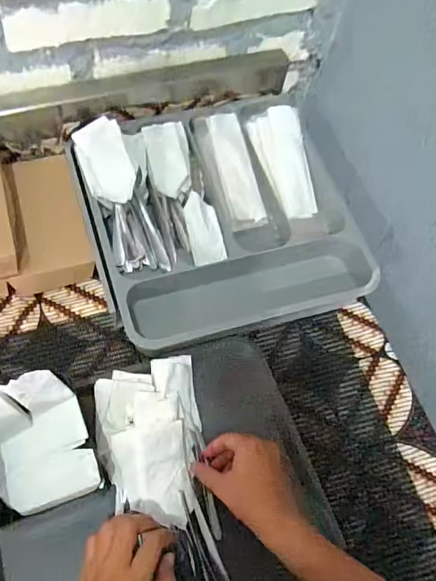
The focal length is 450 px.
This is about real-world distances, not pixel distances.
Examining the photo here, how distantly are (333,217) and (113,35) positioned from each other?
36.4 centimetres

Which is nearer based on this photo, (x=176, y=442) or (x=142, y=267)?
(x=176, y=442)

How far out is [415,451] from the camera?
52.4cm

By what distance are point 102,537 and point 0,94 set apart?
542 mm

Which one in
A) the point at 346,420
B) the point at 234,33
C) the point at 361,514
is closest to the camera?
the point at 361,514

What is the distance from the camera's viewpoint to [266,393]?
0.529m

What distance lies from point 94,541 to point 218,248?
0.385 m

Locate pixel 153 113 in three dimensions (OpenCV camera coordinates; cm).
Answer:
(-9.5, -24.1, 66.2)

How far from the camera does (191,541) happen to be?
16.87 inches

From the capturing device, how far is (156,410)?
449mm

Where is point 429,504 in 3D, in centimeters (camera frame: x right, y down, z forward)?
(23.4, 24.2, 49.6)

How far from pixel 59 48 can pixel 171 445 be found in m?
0.500

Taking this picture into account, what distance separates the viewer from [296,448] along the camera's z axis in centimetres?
50.0

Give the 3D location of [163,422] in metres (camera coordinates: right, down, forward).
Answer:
(-0.057, 0.137, 0.439)

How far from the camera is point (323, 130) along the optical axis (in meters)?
0.773

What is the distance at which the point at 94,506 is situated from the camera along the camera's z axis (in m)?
0.437

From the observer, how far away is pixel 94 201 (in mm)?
582

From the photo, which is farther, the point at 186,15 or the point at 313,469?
the point at 186,15

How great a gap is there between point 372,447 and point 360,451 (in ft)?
0.056

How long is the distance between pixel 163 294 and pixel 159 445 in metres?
0.209

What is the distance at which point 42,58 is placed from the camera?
58.1cm

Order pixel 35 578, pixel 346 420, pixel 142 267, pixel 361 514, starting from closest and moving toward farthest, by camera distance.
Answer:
pixel 35 578
pixel 361 514
pixel 346 420
pixel 142 267

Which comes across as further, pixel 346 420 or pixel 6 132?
pixel 6 132
